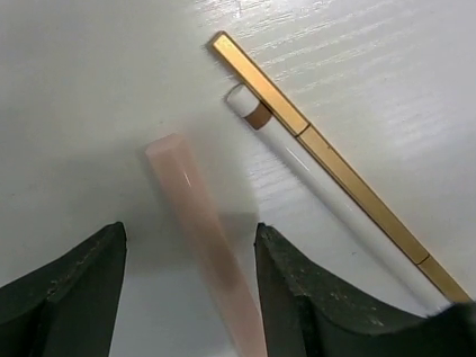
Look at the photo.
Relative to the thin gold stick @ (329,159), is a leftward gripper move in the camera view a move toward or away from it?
away from
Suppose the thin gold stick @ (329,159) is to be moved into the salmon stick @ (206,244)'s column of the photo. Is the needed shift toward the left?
yes
